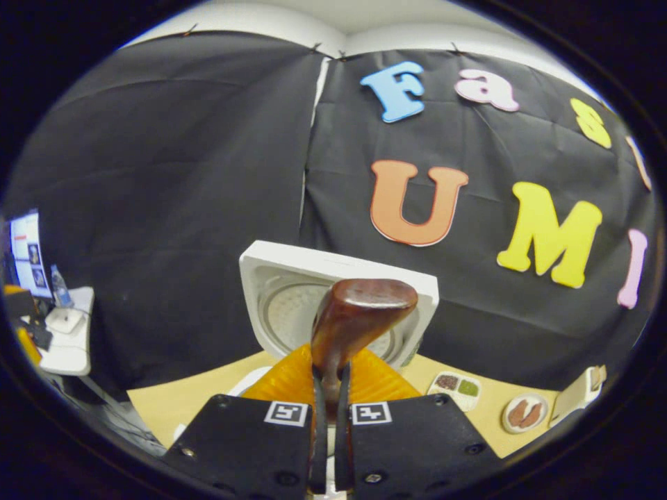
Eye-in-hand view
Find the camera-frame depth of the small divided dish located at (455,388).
41.5 cm
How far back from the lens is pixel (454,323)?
61.8 cm
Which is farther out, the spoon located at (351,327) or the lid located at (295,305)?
the lid
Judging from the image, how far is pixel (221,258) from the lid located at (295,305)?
79.6 cm
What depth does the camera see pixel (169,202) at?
68.4 cm
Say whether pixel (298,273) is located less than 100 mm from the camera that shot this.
no
